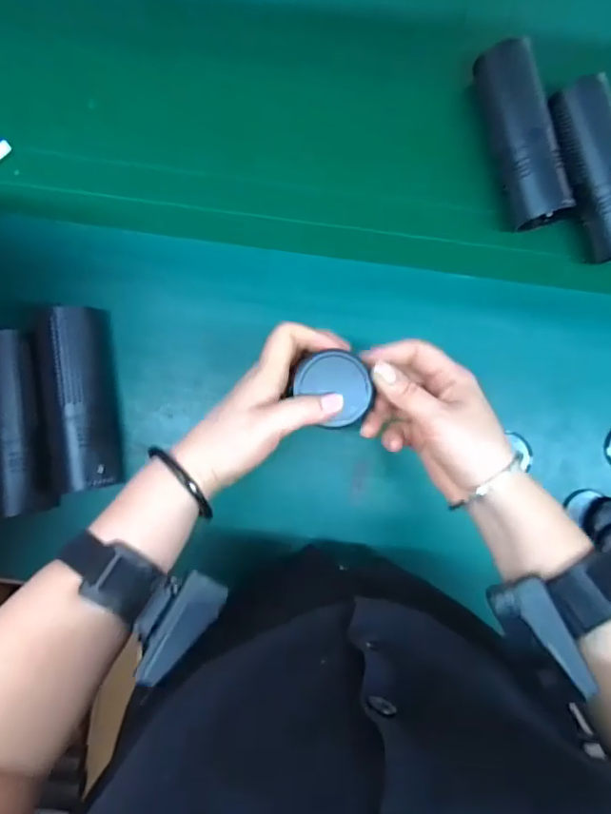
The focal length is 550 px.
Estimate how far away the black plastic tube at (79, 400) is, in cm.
50.1
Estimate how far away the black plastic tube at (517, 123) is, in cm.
51.6
